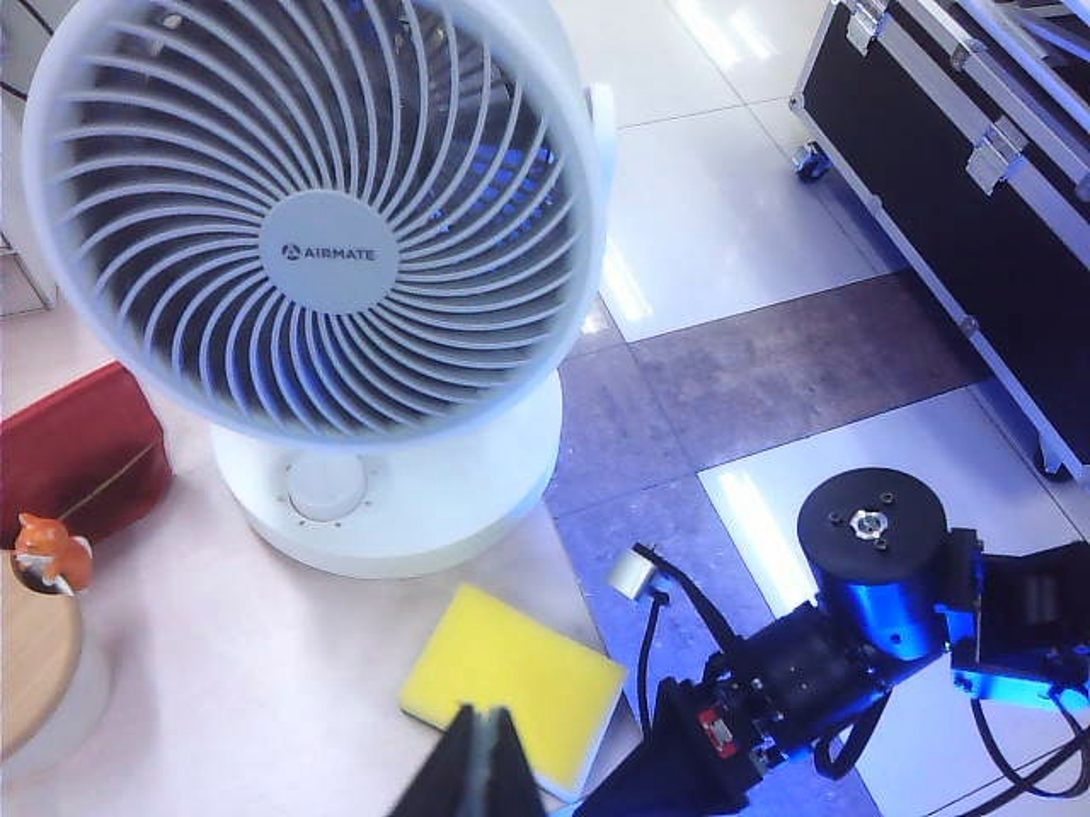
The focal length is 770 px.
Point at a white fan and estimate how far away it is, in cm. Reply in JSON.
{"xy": [324, 256], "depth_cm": 26.4}
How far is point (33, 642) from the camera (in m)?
0.340
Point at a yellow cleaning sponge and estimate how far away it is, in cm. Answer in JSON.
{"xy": [513, 688], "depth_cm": 39.3}
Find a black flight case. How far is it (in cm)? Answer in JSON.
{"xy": [971, 188], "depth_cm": 140.2}
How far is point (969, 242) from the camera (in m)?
1.438
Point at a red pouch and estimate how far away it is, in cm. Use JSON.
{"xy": [75, 453], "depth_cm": 41.0}
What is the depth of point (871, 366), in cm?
154.7
